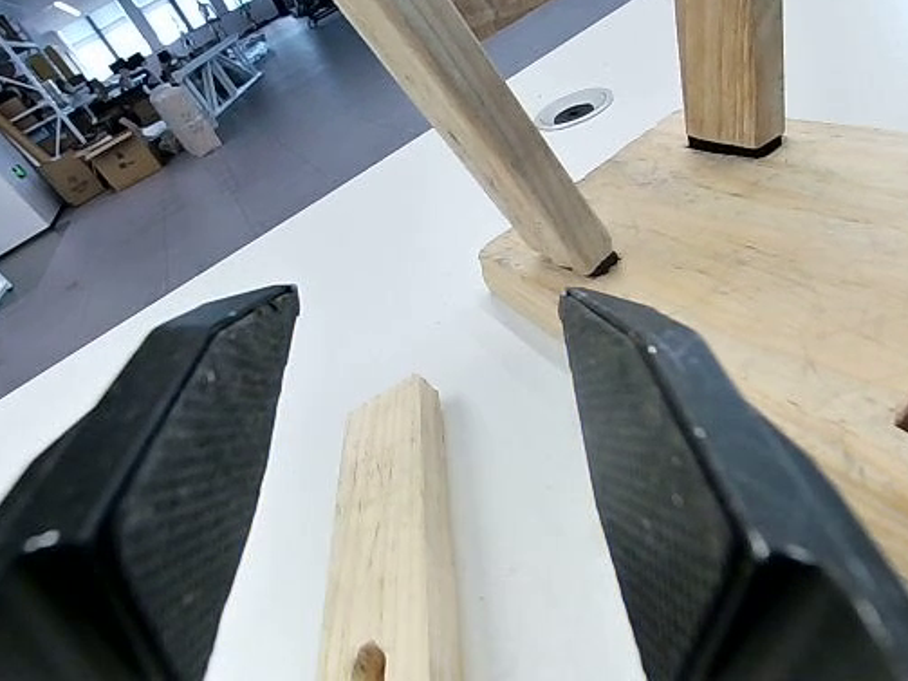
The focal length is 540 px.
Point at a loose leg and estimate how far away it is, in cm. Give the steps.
Location: (396, 537)
Endpoints: (333, 528), (452, 528)
Size in pixels = 452 - 333 = 119 px
Physical size ≈ 3.8 cm
Depth = focal length × physical size / size in pixels = 540 × 3.8 / 119 = 17.2 cm
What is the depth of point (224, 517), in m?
0.07
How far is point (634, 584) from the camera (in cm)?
7.1
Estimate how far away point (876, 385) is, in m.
0.14
